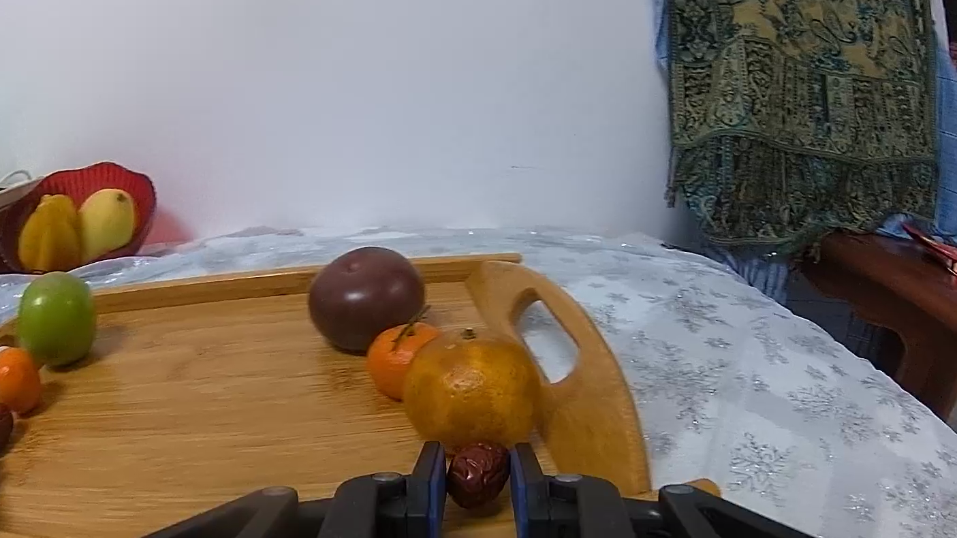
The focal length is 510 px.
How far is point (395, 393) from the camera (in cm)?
22.0
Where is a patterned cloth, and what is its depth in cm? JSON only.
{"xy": [797, 67], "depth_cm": 53.7}
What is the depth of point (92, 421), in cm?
19.8
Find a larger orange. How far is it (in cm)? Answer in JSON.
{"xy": [473, 391], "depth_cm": 17.0}
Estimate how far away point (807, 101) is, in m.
0.554
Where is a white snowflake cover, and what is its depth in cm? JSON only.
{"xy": [790, 387], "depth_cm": 26.2}
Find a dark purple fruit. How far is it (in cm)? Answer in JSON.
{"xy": [366, 299], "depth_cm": 25.0}
